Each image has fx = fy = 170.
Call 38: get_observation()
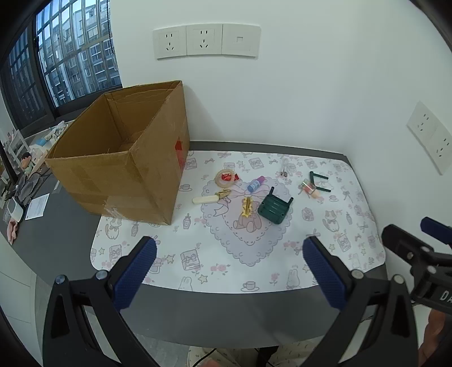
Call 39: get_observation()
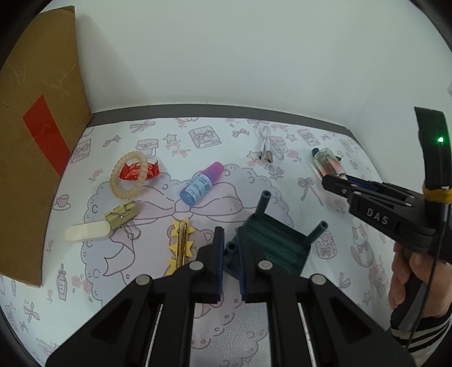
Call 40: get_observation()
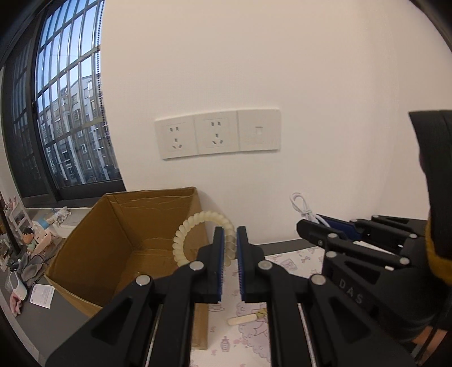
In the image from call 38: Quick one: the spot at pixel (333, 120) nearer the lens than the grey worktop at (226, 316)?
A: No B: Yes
A
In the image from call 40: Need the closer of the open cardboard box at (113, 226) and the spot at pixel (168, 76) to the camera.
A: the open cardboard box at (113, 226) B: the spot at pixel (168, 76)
B
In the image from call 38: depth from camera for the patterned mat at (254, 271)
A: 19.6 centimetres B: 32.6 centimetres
B
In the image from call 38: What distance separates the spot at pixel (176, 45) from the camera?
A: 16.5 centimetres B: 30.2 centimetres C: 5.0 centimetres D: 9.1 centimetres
B
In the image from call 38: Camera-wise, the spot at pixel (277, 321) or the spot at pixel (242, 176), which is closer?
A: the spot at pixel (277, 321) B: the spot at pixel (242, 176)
A
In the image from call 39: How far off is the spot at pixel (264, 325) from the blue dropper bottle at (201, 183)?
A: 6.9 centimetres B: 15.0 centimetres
B
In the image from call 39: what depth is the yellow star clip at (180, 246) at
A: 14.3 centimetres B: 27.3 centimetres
A
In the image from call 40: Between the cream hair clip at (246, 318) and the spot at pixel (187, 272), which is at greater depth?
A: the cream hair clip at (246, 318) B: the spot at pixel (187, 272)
A
